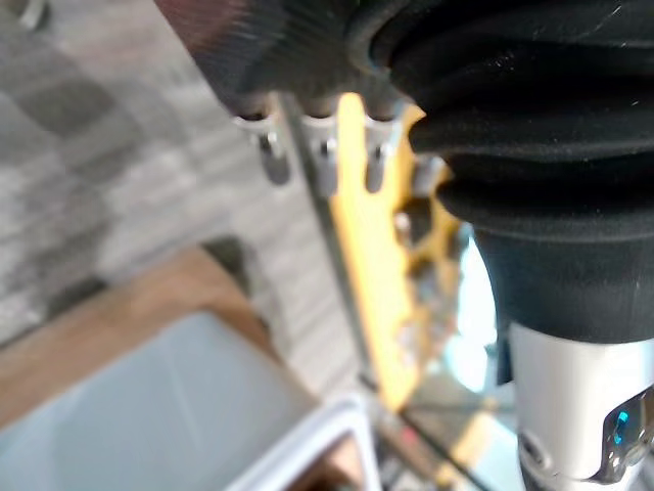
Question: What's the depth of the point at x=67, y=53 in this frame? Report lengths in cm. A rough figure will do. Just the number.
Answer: 41

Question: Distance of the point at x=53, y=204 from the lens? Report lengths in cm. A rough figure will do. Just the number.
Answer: 46

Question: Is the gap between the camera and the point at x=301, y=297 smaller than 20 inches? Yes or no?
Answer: no

